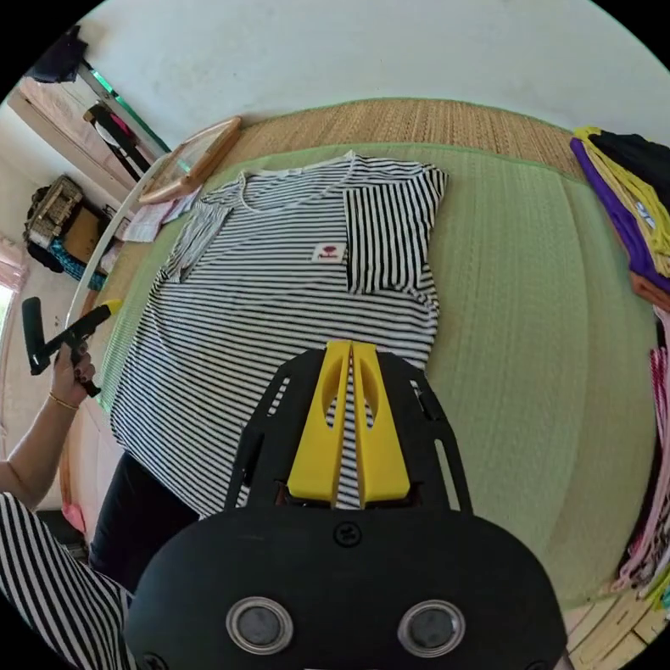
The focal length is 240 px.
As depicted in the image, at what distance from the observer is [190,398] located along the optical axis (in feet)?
1.25

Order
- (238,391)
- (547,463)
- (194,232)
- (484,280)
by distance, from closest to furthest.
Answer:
(547,463) < (484,280) < (238,391) < (194,232)

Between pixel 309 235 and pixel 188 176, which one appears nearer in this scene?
pixel 309 235

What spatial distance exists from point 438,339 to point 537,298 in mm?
165

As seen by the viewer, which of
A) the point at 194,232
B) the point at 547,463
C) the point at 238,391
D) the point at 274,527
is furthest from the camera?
the point at 194,232

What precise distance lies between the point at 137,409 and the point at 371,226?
0.62 m

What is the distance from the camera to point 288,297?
1.238 ft

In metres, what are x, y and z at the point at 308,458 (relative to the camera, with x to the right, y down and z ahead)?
(-0.008, 0.037, 0.065)

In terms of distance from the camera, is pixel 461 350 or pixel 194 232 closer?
pixel 461 350

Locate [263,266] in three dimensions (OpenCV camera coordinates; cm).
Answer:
(-13.2, -12.6, 41.8)

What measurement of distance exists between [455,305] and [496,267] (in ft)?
0.31

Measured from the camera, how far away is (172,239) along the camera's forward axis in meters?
0.58

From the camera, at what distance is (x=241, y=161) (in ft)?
1.98

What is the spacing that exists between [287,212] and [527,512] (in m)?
0.63

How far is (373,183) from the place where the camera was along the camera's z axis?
1.304 feet

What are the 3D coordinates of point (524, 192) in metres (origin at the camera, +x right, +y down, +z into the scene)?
(0.344, -0.272, 0.307)

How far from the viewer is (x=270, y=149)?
0.57 metres

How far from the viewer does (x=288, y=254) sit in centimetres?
40.7

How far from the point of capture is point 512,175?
1.060 feet

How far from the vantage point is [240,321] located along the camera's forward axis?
0.40m

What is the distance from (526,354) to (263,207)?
0.56m

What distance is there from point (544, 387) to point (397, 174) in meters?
0.43

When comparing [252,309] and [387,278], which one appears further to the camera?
[252,309]
